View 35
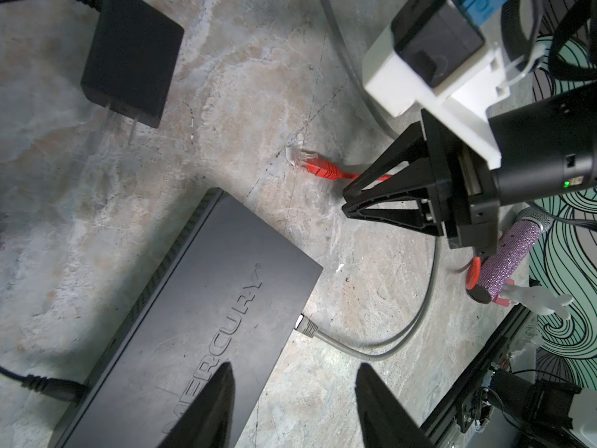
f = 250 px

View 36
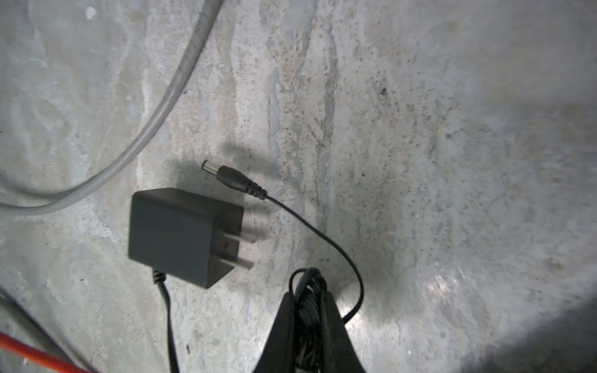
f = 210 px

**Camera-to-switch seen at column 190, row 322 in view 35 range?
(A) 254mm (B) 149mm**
B

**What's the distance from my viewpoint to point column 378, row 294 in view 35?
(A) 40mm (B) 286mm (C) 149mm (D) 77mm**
B

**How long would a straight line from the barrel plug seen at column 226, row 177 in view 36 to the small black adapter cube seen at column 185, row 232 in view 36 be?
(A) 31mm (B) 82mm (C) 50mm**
A

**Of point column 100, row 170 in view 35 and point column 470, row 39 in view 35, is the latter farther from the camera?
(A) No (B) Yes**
A

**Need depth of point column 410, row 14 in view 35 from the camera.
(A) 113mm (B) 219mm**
A

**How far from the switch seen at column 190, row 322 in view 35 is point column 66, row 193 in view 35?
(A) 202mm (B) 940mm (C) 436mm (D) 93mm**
D

